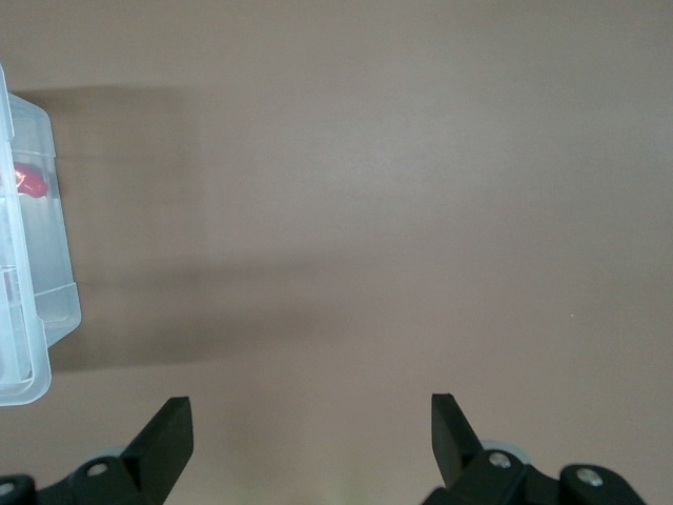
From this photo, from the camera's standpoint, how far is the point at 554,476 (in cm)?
68.6

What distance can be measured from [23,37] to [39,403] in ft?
1.837

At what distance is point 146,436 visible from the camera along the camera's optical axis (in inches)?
4.80

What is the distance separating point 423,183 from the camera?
2.037 ft

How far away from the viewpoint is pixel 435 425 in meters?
0.147

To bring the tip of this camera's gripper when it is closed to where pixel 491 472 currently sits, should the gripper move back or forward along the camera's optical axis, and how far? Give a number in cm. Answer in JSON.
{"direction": "back", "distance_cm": 6.4}

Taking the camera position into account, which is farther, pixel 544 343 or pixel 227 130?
pixel 544 343

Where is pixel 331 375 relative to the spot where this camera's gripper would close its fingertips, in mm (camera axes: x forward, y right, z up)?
(495, -1, -136)

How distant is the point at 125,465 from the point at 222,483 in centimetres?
66.9

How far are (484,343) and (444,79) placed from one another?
0.415 meters

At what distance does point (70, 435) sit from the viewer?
0.663 meters

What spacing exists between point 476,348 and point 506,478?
59.7cm

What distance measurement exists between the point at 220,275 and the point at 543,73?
57.7cm

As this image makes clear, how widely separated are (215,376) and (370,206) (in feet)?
1.207

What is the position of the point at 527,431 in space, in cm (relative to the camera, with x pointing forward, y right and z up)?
(67.8, 31.6, -29.8)

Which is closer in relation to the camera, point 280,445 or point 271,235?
point 271,235

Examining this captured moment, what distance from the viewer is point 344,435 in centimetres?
67.2

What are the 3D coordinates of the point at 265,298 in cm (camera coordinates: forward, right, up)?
(64.0, -11.6, -6.9)

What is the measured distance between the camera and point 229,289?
63.7 cm

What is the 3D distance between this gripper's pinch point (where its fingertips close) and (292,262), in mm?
476

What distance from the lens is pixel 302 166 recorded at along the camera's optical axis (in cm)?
61.4

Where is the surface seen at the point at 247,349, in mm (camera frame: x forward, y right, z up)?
(650, -146, -153)

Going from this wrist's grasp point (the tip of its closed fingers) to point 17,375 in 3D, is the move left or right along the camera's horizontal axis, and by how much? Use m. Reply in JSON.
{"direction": "left", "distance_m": 0.365}

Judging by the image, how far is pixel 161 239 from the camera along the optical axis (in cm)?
62.3
